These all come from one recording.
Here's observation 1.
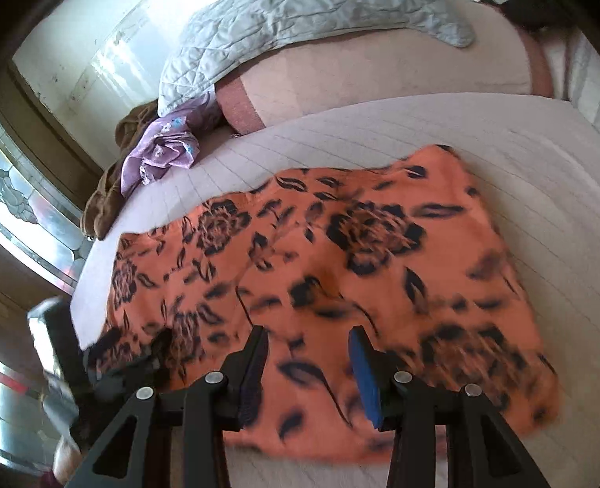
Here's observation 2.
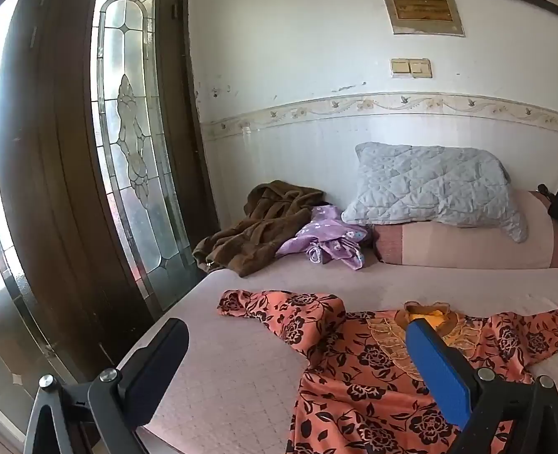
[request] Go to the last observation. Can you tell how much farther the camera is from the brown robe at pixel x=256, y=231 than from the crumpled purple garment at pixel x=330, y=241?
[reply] Estimated 5.0 inches.
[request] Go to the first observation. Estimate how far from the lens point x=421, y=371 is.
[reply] About 4.4 inches from the camera.
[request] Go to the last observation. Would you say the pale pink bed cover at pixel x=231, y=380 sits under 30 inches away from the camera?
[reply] Yes.
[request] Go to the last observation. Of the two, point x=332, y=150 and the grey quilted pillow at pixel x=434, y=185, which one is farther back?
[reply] Point x=332, y=150 is the farther one.
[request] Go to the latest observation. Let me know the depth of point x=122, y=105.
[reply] It's roughly 31.6 inches from the lens.
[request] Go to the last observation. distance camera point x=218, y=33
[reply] 41.4 inches or so.
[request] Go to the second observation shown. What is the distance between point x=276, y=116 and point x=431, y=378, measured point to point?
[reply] That's roughly 47.0 inches.
